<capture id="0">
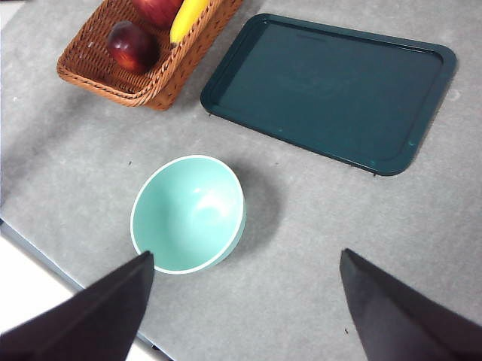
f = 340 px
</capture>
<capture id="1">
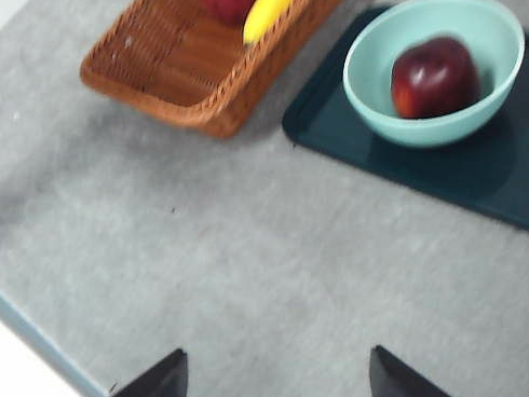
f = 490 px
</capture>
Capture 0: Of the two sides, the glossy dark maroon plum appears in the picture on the left.
